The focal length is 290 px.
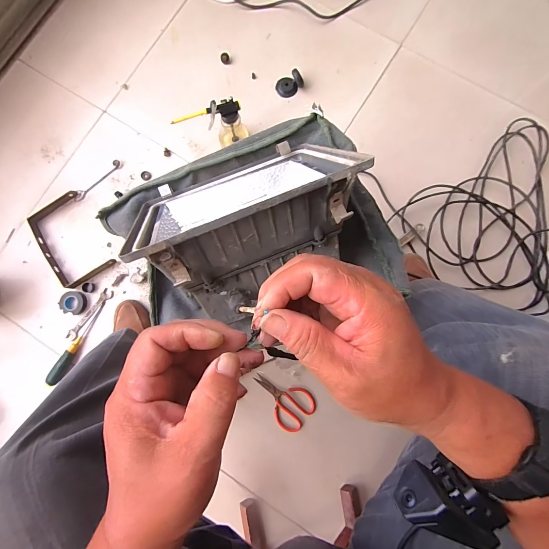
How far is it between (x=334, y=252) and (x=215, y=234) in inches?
6.24

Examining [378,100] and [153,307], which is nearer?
[153,307]

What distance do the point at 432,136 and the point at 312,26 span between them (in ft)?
1.458

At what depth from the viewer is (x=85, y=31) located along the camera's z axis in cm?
78.1

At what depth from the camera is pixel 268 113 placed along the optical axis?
0.784 metres

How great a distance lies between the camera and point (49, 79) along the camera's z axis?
2.474ft

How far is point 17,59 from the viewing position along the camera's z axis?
762mm

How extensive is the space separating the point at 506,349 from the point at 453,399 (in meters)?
0.162

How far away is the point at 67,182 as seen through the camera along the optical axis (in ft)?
2.376

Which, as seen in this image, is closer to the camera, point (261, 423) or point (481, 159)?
point (261, 423)

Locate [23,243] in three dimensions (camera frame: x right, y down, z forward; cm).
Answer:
(-64.1, -7.7, 70.8)

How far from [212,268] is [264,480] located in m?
0.609

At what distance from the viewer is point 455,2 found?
0.821m

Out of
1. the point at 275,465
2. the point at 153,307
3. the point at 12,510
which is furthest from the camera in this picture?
the point at 275,465

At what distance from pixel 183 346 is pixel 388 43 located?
3.251ft

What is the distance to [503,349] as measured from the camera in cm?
28.8

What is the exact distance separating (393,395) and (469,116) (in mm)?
874

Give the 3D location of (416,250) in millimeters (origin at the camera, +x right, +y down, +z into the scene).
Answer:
(341, -55, 715)

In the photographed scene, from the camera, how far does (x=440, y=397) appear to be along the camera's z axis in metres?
0.171

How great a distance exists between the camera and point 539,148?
75.9cm

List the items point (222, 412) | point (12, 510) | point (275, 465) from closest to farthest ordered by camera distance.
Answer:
point (222, 412) → point (12, 510) → point (275, 465)

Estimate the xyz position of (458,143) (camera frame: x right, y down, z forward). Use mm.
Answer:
(470, -335, 772)

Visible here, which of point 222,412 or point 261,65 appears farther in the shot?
point 261,65
